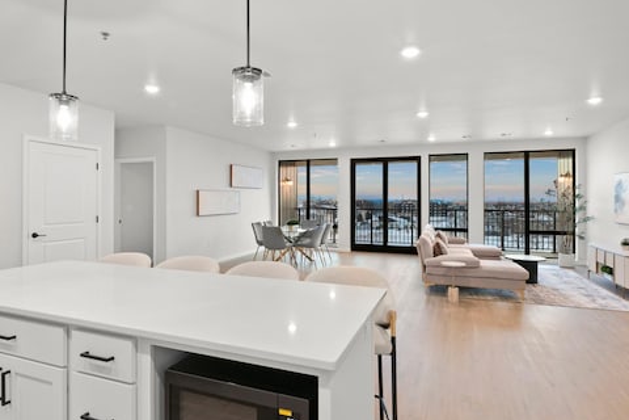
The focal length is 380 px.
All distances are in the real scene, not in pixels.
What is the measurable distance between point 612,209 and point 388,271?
3811 millimetres

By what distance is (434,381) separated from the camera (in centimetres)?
277

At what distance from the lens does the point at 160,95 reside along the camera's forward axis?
4634mm

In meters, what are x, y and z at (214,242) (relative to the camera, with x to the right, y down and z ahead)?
(-2.07, 0.66, 7.85)

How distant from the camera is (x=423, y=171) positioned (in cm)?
896

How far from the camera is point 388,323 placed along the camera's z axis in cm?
191

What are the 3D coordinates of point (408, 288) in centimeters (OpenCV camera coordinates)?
(142, 118, 577)

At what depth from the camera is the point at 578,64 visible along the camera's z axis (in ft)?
11.8

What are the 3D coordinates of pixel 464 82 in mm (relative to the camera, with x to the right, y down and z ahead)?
(1624, -1381, 4130)

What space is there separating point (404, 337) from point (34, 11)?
3.91 m

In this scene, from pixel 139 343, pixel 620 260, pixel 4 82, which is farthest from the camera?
pixel 620 260

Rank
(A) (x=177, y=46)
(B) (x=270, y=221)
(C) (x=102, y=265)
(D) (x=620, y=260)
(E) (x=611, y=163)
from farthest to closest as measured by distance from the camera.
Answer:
(B) (x=270, y=221)
(E) (x=611, y=163)
(D) (x=620, y=260)
(A) (x=177, y=46)
(C) (x=102, y=265)

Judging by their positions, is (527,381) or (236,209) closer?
(527,381)

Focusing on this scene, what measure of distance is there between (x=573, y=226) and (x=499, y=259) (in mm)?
2631

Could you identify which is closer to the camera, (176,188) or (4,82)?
(4,82)

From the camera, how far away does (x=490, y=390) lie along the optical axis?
2624 mm

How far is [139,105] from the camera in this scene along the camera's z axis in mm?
5122

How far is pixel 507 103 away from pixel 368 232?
5.14 metres

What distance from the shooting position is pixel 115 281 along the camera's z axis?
6.84ft

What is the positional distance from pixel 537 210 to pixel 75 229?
8538 mm

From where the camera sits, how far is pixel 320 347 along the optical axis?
113 centimetres

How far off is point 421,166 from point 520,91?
454 cm
